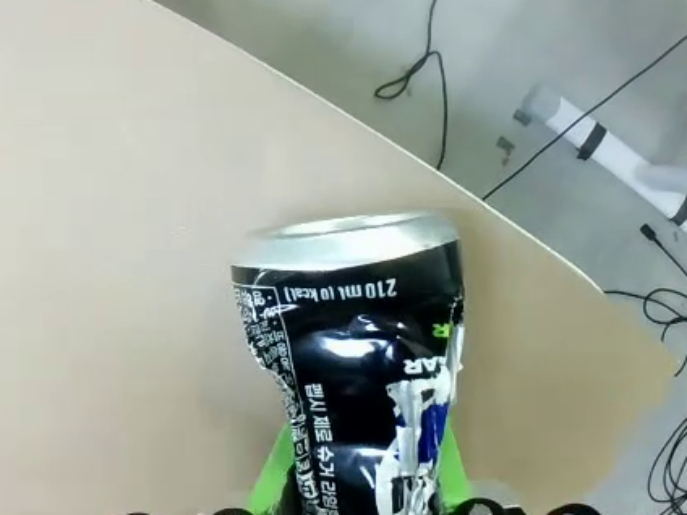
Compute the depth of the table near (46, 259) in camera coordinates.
Looks like 168mm.

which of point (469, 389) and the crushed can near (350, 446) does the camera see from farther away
It would be point (469, 389).

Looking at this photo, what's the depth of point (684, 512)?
Looks like 1090mm.

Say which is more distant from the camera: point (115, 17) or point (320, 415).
point (115, 17)

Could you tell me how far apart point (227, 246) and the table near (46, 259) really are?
My estimate is 61mm.

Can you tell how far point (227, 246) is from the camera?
Depth: 163mm.

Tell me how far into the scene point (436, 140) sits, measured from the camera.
I'd estimate 1021mm.

